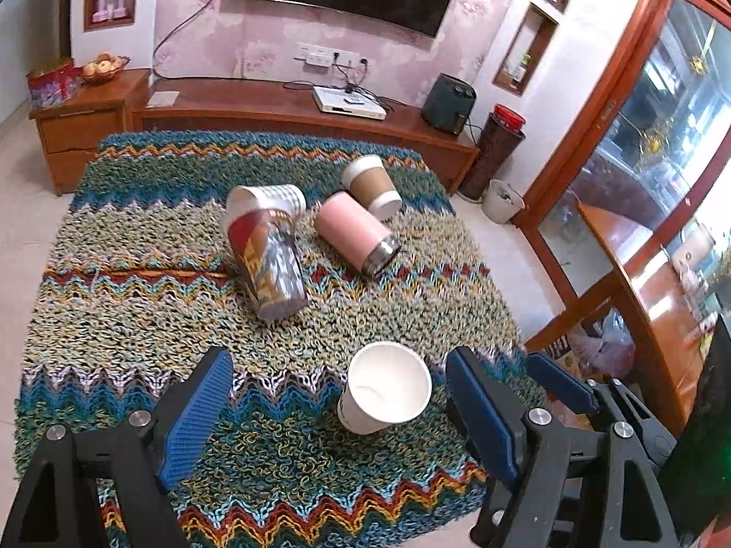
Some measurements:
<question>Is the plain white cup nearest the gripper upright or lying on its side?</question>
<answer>It is standing upright with its open top facing up.</answer>
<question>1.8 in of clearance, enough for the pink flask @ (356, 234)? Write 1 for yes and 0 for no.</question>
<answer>0</answer>
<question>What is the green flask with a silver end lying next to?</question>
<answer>The flask is pink, not green; it lies near the cups.</answer>
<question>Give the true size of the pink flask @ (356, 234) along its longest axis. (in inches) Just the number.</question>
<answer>4.6</answer>
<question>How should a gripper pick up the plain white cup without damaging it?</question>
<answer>Close the jaws gently around its sides, using just enough force to hold it without crushing it.</answer>
